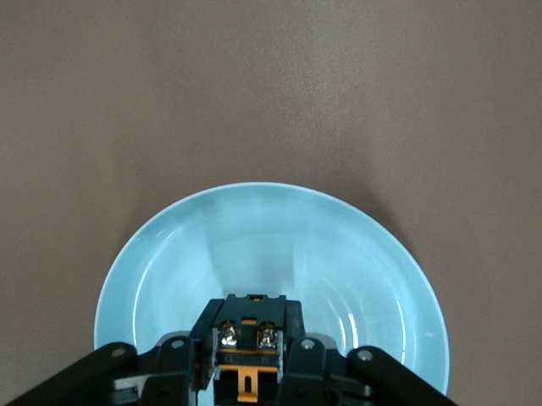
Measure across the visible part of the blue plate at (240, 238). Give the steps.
Physical span ≈ 16.3 cm
Opposite edges: (118, 256), (435, 297)
Span in pixels = √((435 − 118)² + (297 − 256)²) = 320 px
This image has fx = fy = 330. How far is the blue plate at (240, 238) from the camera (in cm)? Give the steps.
Distance from the camera = focal length × physical span ÷ span in pixels = 330 × 16.3 ÷ 320 = 16.8 cm
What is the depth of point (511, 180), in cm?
16.6
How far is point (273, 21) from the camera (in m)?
0.167
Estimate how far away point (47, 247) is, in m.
0.197
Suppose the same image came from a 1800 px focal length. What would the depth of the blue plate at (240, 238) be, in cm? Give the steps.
Distance from the camera = focal length × physical span ÷ span in pixels = 1800 × 16.3 ÷ 320 = 91.7 cm
